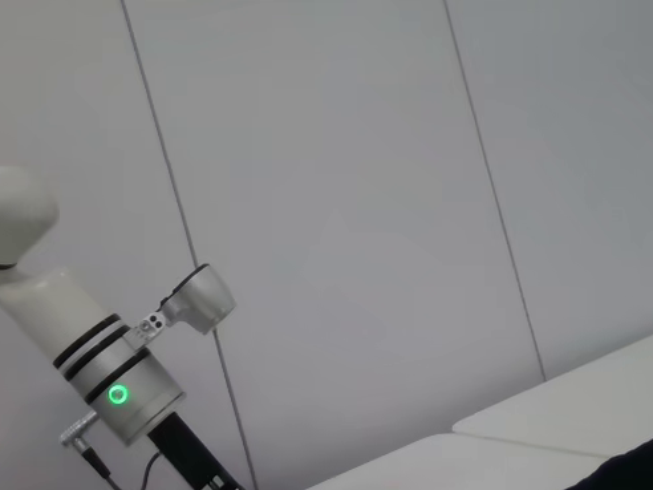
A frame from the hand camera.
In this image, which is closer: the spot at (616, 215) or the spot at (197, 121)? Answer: The spot at (197, 121), it seems.
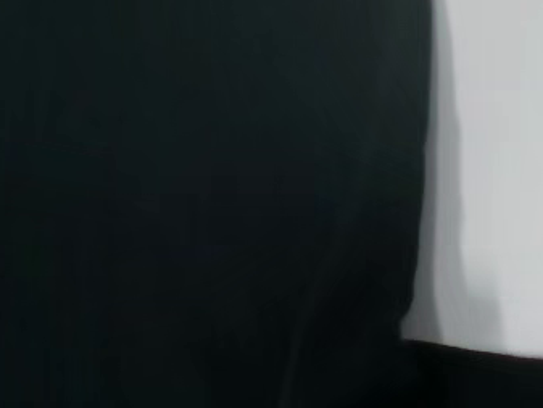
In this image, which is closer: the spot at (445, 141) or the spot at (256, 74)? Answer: The spot at (445, 141), it seems.
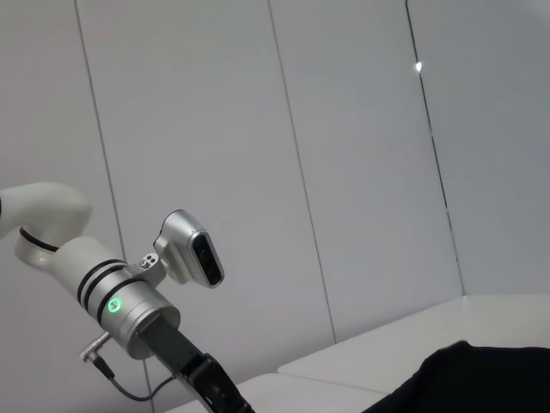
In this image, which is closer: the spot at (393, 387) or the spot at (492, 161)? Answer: The spot at (393, 387), it seems.
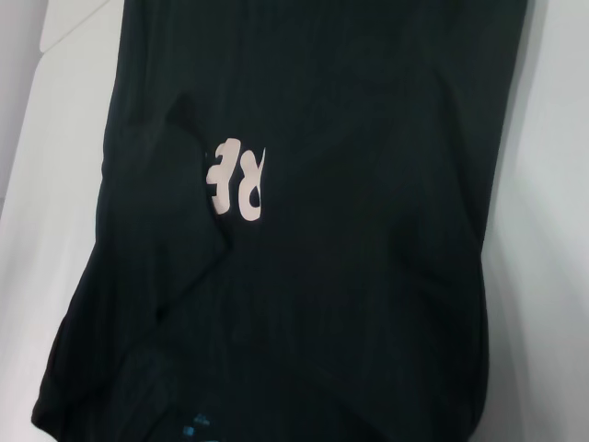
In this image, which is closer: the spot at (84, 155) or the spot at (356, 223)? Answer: The spot at (356, 223), it seems.
